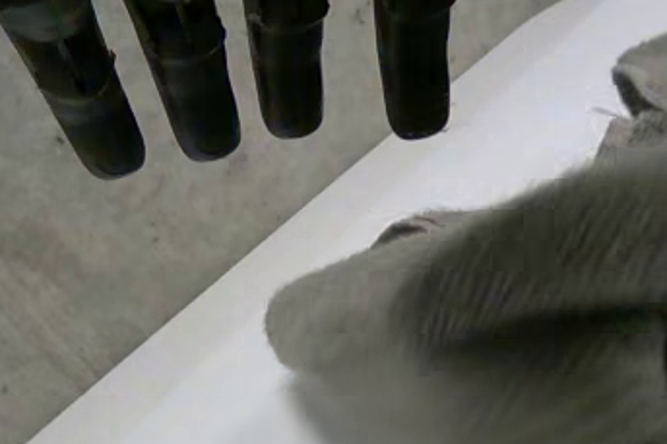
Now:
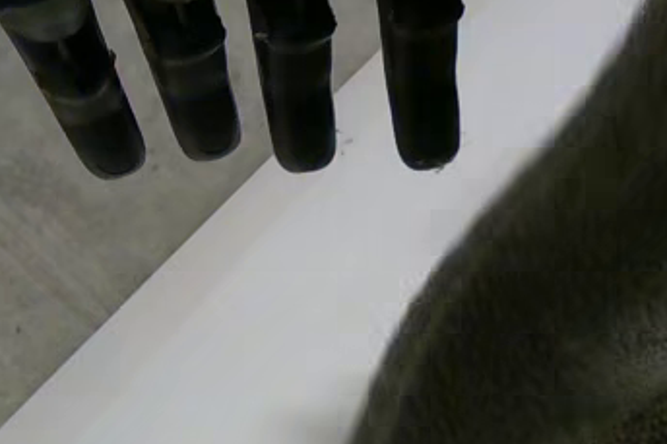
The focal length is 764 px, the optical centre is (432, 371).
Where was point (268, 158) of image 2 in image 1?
[269, 234]
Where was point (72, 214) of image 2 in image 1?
[70, 279]
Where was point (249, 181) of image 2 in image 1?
[247, 256]
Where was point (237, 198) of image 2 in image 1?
[234, 273]
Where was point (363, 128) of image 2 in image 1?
[360, 215]
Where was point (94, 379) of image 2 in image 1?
out of view
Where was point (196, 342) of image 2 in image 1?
[173, 419]
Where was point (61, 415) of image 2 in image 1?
out of view
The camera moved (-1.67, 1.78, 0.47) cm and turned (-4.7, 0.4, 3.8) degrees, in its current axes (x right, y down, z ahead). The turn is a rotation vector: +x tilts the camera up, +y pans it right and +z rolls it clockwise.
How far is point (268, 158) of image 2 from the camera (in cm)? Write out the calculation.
Same point in image 1: (269, 234)
Lens distortion: small
Without the rotation = (269, 234) rotated by (4.7, -0.4, -3.8) degrees = (249, 180)
Shift in y = 180 - 158 = 22 px
Pixels from centre = 180 - 371 = -191 px
Depth = (focal length · move down - pixels from centre · move ahead) / shift = (764 · 1.78 - (-191) · 0.47) / 22 = (1359.92 - (-89.77)) / 22 = 1449.69 / 22 = 65.9 cm
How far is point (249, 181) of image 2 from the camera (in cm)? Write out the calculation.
Same point in image 1: (247, 256)
Lens distortion: small
Without the rotation = (247, 256) rotated by (4.7, -0.4, -3.8) degrees = (229, 204)
Shift in y = 204 - 181 = 23 px
Pixels from centre = 204 - 371 = -167 px
Depth = (focal length · move down - pixels from centre · move ahead) / shift = (764 · 1.78 - (-167) · 0.47) / 23 = (1359.92 - (-78.49)) / 23 = 1438.41 / 23 = 62.5 cm
